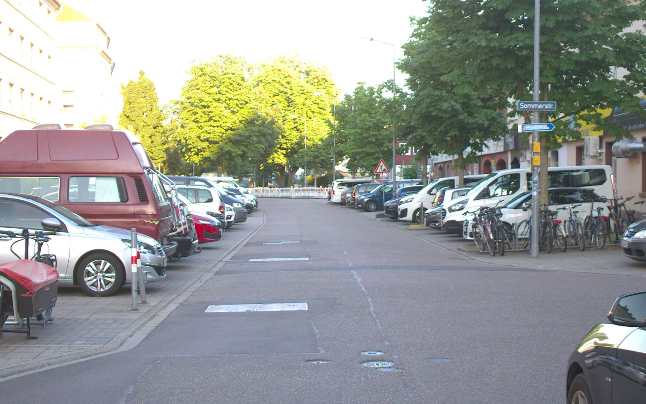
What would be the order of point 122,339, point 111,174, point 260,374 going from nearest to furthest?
point 260,374, point 122,339, point 111,174

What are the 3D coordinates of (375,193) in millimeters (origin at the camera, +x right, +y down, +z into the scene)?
(3132, -502, 70211)

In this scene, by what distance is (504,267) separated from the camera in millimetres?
22474

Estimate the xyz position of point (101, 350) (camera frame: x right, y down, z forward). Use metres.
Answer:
(-2.10, 1.40, 11.14)

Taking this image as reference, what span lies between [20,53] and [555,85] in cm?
4427

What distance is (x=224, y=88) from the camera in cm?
7412

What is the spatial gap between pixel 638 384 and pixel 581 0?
2181 centimetres

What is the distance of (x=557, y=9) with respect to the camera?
26528 millimetres

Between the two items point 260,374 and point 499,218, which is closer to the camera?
point 260,374

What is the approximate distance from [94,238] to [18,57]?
161ft

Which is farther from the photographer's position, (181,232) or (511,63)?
(511,63)

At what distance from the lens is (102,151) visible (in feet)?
62.7

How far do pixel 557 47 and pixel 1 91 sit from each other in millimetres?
38717

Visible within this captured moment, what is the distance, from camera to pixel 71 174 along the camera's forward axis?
19.1 m

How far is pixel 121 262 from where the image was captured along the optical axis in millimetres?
16425

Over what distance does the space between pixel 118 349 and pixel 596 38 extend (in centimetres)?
1757

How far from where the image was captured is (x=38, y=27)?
69.5 m

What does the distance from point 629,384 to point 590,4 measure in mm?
22037

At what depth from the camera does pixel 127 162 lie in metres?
19.1

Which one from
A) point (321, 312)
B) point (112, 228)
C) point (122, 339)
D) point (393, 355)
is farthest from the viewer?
point (112, 228)

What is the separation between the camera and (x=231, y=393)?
28.4 feet

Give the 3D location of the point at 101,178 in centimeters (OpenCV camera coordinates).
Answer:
(-358, -38, 1893)

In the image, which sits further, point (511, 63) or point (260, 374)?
point (511, 63)
